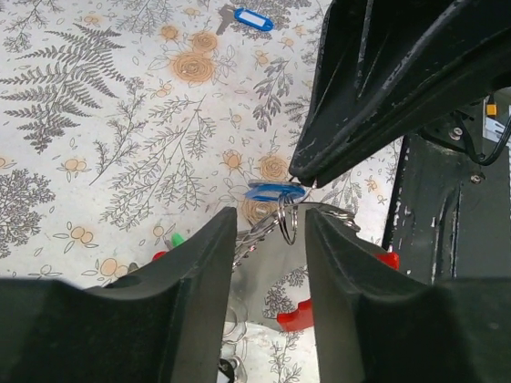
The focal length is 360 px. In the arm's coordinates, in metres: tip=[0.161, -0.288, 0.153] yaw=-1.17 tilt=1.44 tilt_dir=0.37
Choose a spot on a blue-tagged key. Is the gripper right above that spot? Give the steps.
Blue-tagged key: at (251, 18)
Going straight down, the gripper lands at: (232, 291)
Gap right in the picture ~ 0.001 m
Gap up in the picture ~ 0.310 m
Picture right, in the arm's axes = (cos(yaw), sin(yaw)) = (cos(-1.17), sin(-1.17)) = (0.390, -0.921)
Picture up, in the arm's axes = (-sin(yaw), cos(yaw)) = (0.921, 0.390)
Move = gap right * picture right + gap up * picture up = 0.001 * (0.390, -0.921) + 0.310 * (0.921, 0.390) = (0.286, 0.120) m
Target = tip + move = (0.161, -0.288) + (0.286, 0.120) = (0.447, -0.168) m
Distance to move = sqrt(0.286**2 + 0.120**2) = 0.310 m
Lined up (within 0.02 m)? 0.310 >= 0.02, so no
